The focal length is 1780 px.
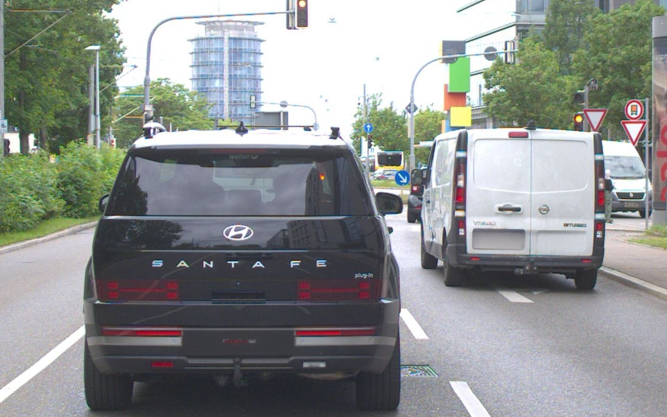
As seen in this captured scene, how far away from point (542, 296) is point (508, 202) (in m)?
1.16

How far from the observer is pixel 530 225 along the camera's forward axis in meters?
20.7

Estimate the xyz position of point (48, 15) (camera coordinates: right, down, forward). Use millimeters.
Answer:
(-11082, -7456, 69017)

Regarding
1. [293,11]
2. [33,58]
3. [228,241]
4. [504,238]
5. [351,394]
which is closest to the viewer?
[228,241]

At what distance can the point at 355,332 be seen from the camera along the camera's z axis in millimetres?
9559

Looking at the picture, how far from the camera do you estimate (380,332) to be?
9529 millimetres

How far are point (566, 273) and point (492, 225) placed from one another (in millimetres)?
1017

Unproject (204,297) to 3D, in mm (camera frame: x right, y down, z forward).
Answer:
(-690, 474, 9541)

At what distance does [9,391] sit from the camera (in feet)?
39.5

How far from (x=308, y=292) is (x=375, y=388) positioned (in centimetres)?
98

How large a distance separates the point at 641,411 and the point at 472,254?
9.56 metres

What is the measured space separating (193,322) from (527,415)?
98.3 inches

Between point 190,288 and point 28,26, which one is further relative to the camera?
point 28,26

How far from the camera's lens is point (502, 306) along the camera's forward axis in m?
19.1

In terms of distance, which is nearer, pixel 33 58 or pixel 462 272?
pixel 462 272

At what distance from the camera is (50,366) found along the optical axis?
13.3 meters

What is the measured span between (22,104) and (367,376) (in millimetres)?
67589

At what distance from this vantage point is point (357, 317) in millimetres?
9539

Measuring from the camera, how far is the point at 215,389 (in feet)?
32.2

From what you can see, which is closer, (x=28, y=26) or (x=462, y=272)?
(x=462, y=272)

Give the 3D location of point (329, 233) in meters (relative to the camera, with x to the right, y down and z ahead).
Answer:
(-0.02, 0.13, 9.57)

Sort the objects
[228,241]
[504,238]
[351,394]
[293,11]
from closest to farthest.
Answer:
1. [228,241]
2. [351,394]
3. [504,238]
4. [293,11]

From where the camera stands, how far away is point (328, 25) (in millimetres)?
53744
